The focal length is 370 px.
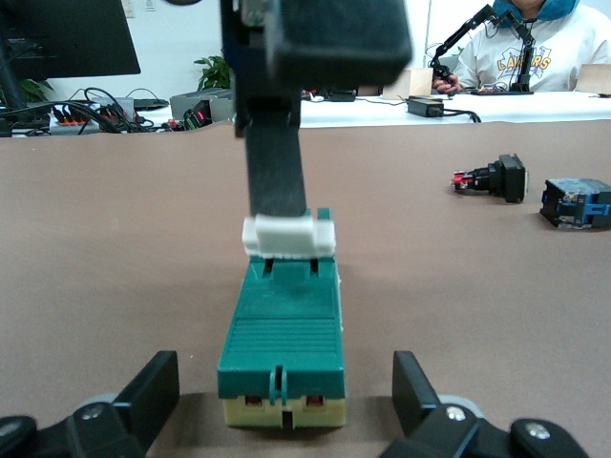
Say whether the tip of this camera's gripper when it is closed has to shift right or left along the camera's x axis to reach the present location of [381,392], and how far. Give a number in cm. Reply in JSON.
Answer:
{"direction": "right", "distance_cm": 4.0}

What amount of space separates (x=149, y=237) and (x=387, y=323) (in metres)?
0.195

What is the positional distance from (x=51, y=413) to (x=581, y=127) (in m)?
0.828

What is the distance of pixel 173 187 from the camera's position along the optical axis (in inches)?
15.61

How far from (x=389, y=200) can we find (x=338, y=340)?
232 millimetres

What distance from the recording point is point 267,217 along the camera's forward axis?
16.3 cm

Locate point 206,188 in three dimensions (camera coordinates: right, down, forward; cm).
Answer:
(-10.7, -4.7, 39.1)

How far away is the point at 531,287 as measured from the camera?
0.213 metres

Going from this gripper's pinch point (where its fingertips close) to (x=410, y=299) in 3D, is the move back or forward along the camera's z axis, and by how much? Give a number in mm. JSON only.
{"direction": "forward", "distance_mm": 41}

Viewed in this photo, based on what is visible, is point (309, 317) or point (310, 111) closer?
point (309, 317)

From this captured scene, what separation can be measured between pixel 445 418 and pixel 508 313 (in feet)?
0.365

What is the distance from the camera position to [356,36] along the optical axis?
98 millimetres

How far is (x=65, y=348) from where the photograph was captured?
17.5cm

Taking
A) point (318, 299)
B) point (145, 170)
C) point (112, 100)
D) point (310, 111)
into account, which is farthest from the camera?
point (310, 111)

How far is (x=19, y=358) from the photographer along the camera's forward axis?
17.0 cm

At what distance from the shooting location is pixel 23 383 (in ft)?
0.513

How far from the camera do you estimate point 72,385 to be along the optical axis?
0.507 ft

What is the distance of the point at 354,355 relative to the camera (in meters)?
0.167

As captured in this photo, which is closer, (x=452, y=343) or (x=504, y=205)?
(x=452, y=343)

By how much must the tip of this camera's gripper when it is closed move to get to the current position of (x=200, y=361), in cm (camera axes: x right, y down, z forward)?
(-3.9, -0.4, 0.2)

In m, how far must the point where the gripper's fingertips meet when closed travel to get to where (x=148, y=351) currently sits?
0.065

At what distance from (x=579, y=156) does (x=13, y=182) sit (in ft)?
2.292

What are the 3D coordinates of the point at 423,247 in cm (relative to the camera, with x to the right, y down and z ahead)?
(8.1, 1.0, 25.9)

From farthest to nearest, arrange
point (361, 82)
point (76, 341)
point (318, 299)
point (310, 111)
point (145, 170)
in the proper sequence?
point (310, 111)
point (145, 170)
point (76, 341)
point (318, 299)
point (361, 82)

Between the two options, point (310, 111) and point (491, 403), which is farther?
point (310, 111)

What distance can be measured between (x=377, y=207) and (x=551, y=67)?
4.555 feet

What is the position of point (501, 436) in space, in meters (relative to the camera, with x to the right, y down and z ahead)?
(0.054, 0.057, 0.102)
